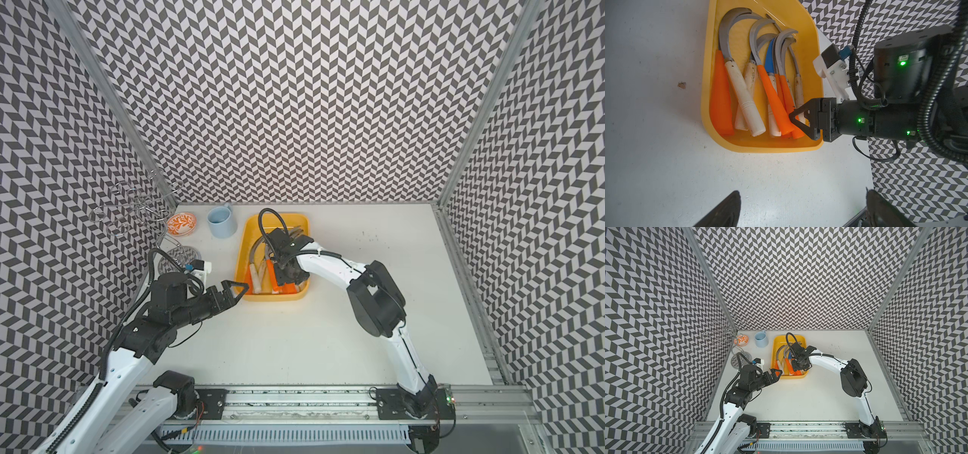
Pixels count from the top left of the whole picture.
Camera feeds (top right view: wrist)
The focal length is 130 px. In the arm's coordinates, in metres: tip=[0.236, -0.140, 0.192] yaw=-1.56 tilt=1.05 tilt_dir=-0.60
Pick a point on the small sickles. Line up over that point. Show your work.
Small sickles: pixel (742, 94)
Going straight down, the gripper lands at: (720, 176)
Offset right in the picture ≈ -0.001 m
Offset up in the picture ≈ 0.122 m
Picture right, in the arm's axes = (cos(yaw), sin(yaw)) = (cos(-1.56), sin(-1.56)) = (0.011, -1.000)
Picture up, in the arm's axes = (-sin(yaw), cos(yaw)) = (1.000, 0.011)
Move = offset right · picture right + offset up · picture up = -0.001 · (0.011, -1.000) + 0.122 · (1.000, 0.011) = (0.122, 0.002) m
Goal = tip + move = (0.236, -0.140) + (0.122, 0.002) = (0.358, -0.138) m
Length of the move = √(0.122² + 0.002²) = 0.122 m
Already lined up (within 0.02 m)? 0.122 ≥ 0.02, so no
